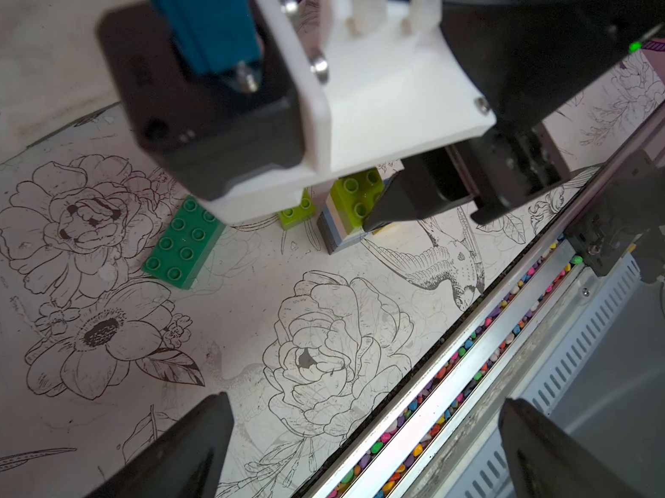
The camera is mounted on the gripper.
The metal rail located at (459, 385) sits 0.22 meters from the gripper's fingertips.
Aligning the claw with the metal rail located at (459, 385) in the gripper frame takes 0.09 meters right and 0.15 meters down.
